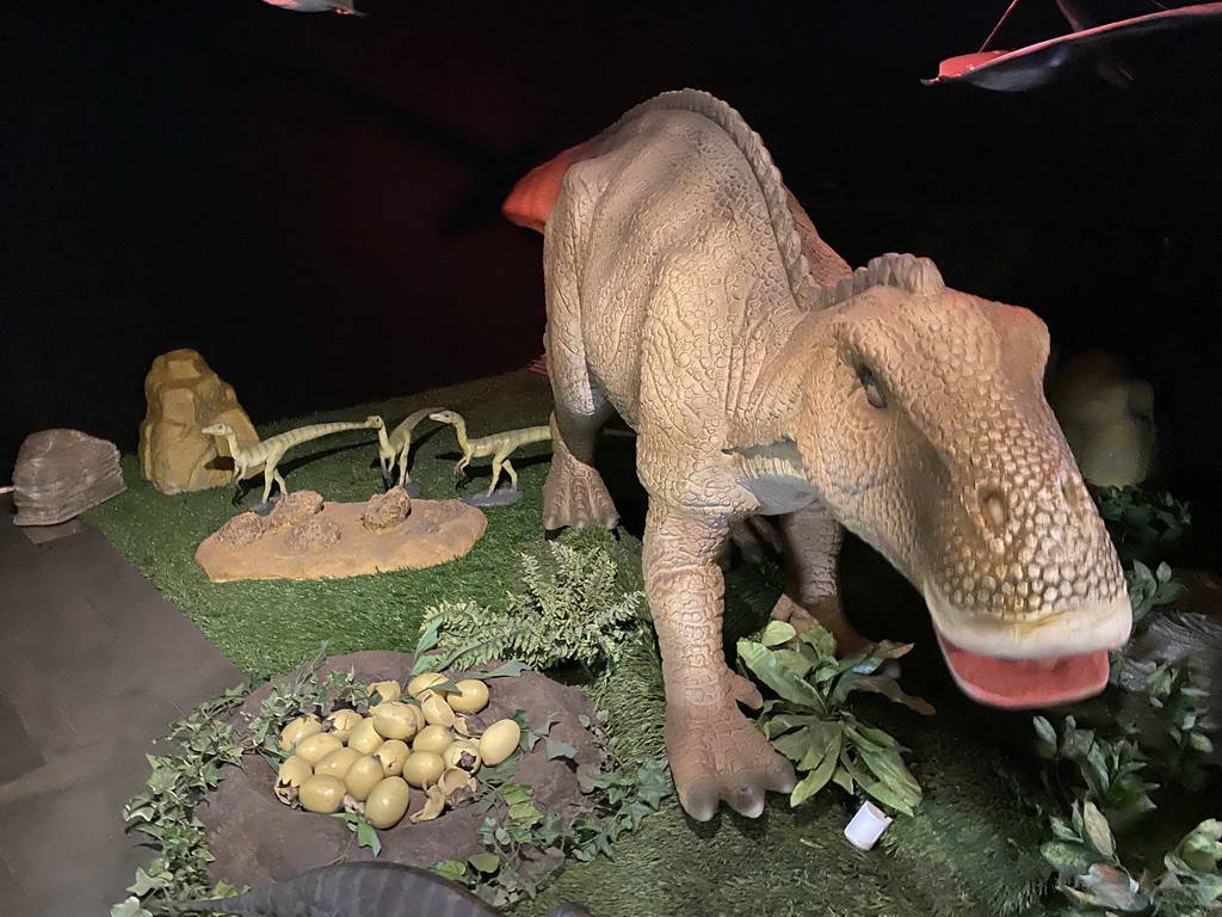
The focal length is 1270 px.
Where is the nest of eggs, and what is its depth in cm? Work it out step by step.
Pixel: (415, 837)
Edge pixels: (207, 830), (592, 717)
Size in pixels = sqrt((592 - 207)^2 + (830 - 717)^2) = 401 px
Physical size ≈ 103.6 cm
Depth = focal length * physical size / size in pixels = 1270 * 103.6 / 401 = 328.1 cm
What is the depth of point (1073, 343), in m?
3.17
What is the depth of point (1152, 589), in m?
3.29
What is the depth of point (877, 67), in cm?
322.3
